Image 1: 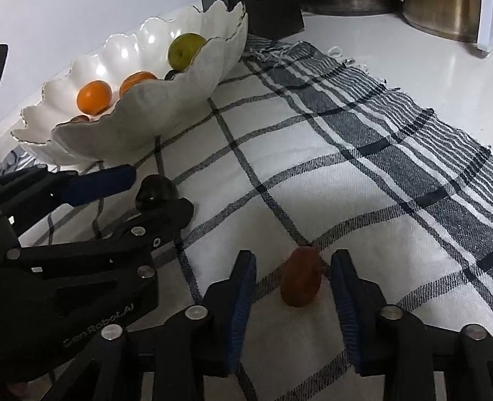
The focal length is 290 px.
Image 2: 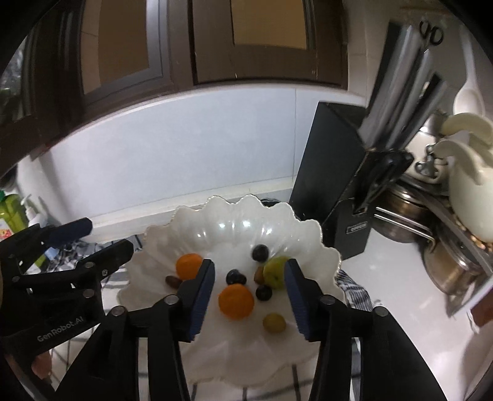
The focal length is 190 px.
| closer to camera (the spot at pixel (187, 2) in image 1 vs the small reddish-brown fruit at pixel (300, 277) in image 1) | The small reddish-brown fruit at pixel (300, 277) in image 1 |
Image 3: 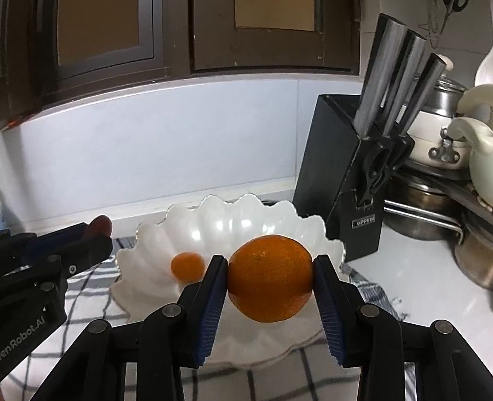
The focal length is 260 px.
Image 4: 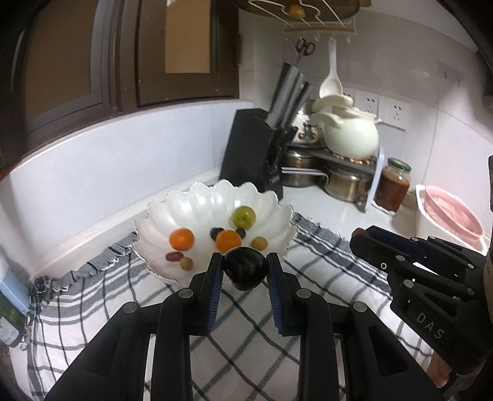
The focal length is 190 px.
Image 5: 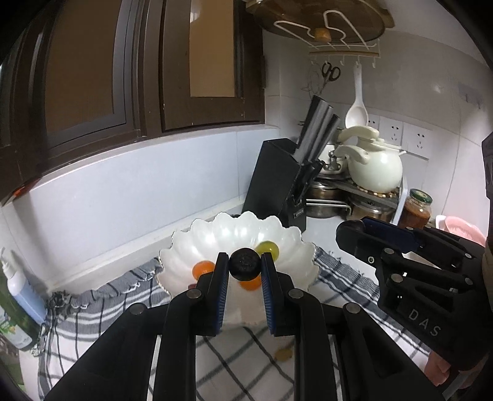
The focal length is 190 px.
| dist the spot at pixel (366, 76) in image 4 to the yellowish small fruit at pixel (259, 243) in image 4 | 61.4 centimeters |
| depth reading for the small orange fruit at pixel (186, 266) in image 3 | 32.6 centimeters |
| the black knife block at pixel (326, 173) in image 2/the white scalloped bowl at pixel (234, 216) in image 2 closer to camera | The black knife block |
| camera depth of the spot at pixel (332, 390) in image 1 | 9.8 centimeters |
